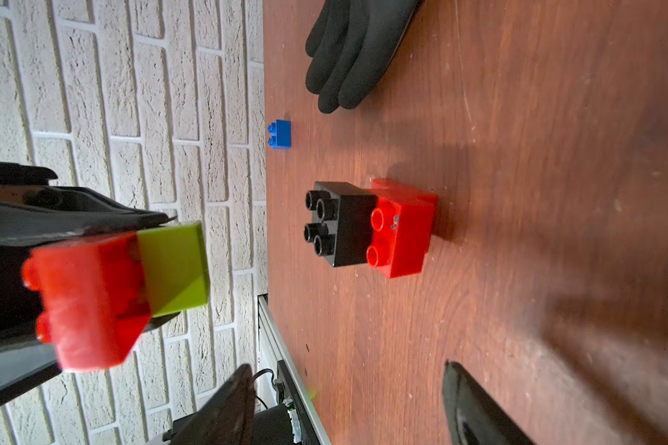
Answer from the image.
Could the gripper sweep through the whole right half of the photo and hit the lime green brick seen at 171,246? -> No
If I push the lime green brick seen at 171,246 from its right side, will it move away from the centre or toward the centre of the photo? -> Away from the centre
